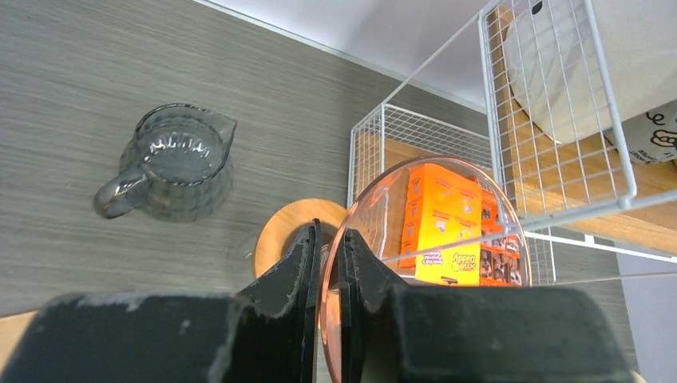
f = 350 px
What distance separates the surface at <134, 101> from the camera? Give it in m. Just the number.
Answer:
0.375
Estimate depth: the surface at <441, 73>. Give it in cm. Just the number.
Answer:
58.4
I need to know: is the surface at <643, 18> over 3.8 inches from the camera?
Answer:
Yes.
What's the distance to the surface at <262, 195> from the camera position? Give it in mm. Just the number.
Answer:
411
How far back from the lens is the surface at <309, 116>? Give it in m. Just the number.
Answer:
0.470
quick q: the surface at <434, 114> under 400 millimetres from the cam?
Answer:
No.
